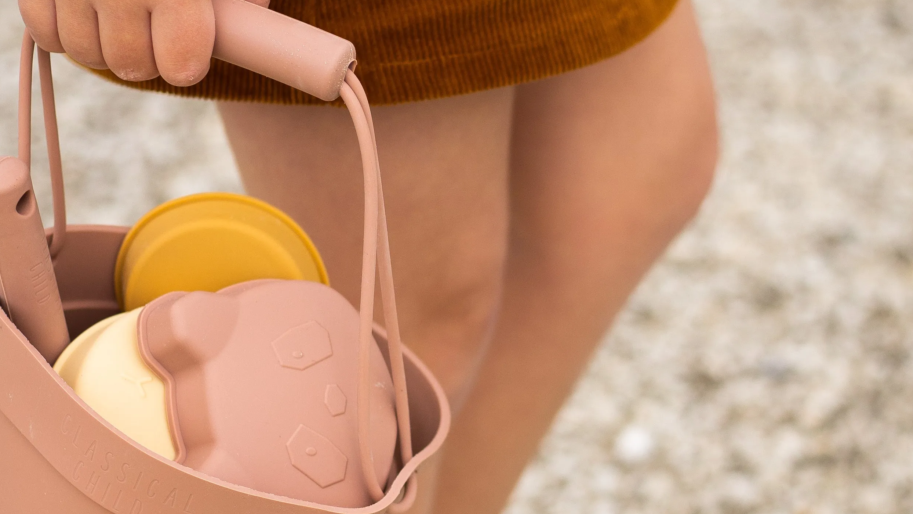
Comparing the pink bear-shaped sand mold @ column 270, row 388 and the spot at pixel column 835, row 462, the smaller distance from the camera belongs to the pink bear-shaped sand mold @ column 270, row 388.
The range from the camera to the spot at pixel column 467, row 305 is 74 cm.
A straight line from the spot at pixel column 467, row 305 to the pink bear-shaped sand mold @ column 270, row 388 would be 16 cm long.
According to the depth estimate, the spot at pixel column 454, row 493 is 86 cm from the camera.
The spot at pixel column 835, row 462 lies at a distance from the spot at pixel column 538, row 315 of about 42 cm.
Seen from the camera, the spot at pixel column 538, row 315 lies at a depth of 81 cm.
